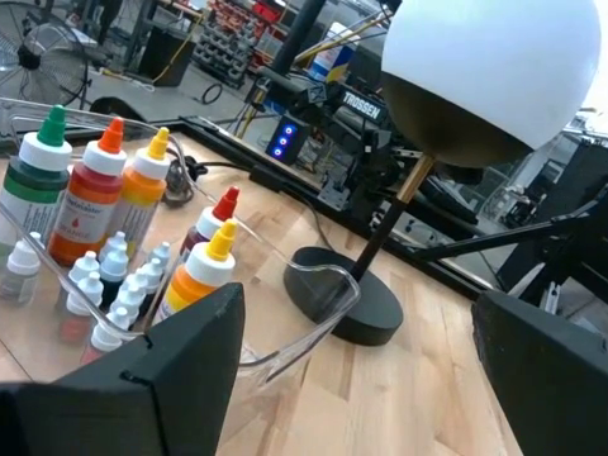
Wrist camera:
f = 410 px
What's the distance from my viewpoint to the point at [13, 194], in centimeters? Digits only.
29.8

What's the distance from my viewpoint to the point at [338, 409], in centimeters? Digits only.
38.7

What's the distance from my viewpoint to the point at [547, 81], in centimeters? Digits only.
36.5

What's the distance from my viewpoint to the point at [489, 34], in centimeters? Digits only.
36.7

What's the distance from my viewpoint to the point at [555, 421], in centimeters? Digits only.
7.3

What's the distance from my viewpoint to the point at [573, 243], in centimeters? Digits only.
76.5

